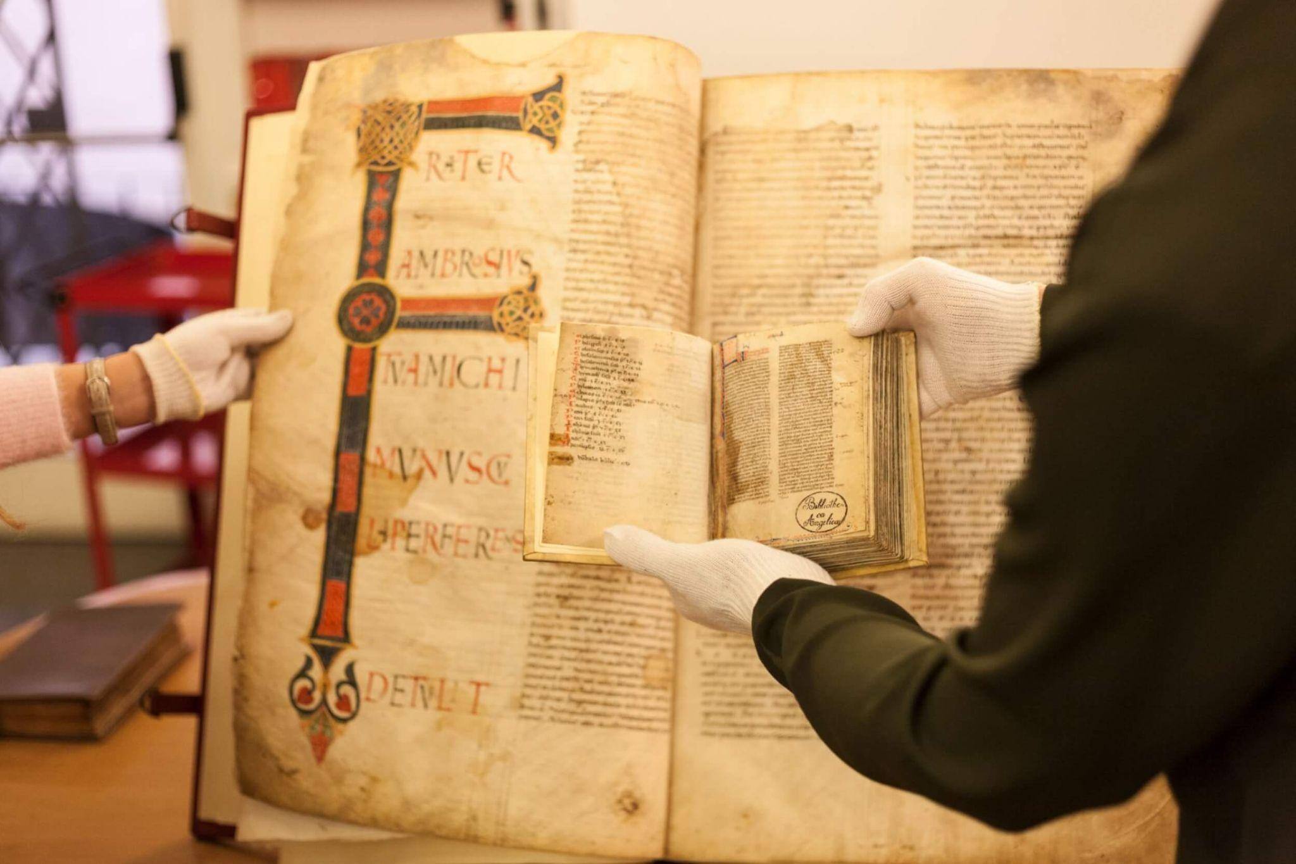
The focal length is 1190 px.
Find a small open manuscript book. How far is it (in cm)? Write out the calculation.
Location: (724, 443)
Endpoints: (530, 432), (919, 455)
Span in pixels = sqrt((919 - 530)^2 + (455 - 432)^2) = 390 px
True span: about 23.5 cm
Depth = focal length * true span / span in pixels = 1190 * 23.5 / 390 = 71.7 cm
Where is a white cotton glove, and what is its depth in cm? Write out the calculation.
Location: (709, 571)
Endpoints: (605, 550), (828, 584)
Span in pixels = sqrt((828 - 605)^2 + (584 - 550)^2) = 226 px
True span: about 12.7 cm
Depth = focal length * true span / span in pixels = 1190 * 12.7 / 226 = 66.9 cm
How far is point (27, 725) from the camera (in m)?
0.904
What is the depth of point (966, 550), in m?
0.822
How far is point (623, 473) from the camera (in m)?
0.723
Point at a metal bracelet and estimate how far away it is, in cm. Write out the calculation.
Location: (101, 400)
Endpoints: (93, 359), (109, 443)
Span in pixels = sqrt((109 - 93)^2 + (443 - 359)^2) = 86 px
True span: about 5.9 cm
Depth = focal length * true span / span in pixels = 1190 * 5.9 / 86 = 81.6 cm
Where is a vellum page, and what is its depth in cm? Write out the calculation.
Location: (629, 435)
Endpoints: (600, 547), (636, 329)
Span in pixels = sqrt((636 - 600)^2 + (547 - 329)^2) = 221 px
True span: about 13.4 cm
Depth = focal length * true span / span in pixels = 1190 * 13.4 / 221 = 72.2 cm
